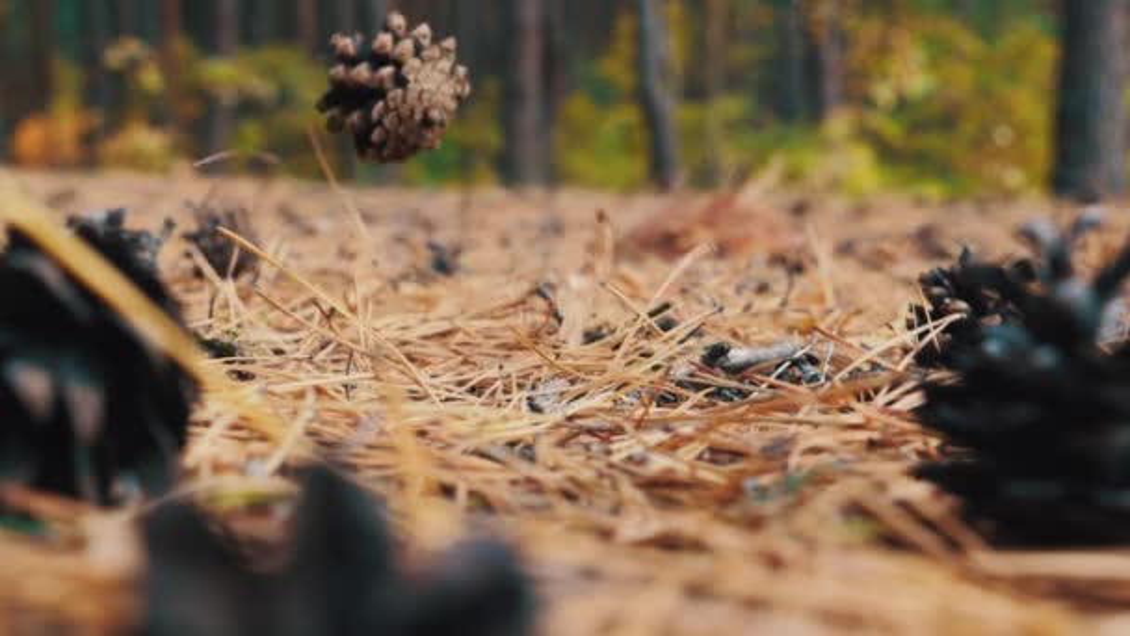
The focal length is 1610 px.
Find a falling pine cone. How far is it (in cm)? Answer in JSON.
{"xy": [393, 90], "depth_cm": 50.8}
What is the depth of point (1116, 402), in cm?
43.7
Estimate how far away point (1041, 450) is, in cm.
44.1
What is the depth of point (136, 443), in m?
0.445
